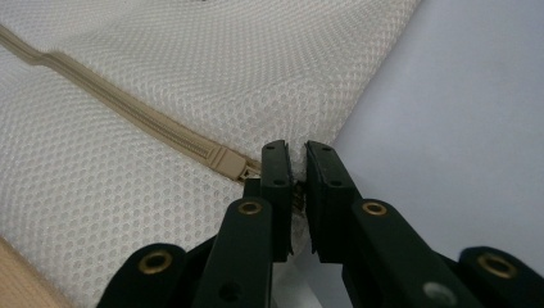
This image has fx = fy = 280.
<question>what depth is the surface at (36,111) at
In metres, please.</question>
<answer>0.161</answer>
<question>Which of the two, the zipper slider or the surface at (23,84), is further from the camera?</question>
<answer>surface at (23,84)</answer>
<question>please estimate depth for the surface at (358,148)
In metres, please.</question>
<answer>0.149</answer>
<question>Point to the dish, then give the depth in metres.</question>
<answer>Not found</answer>
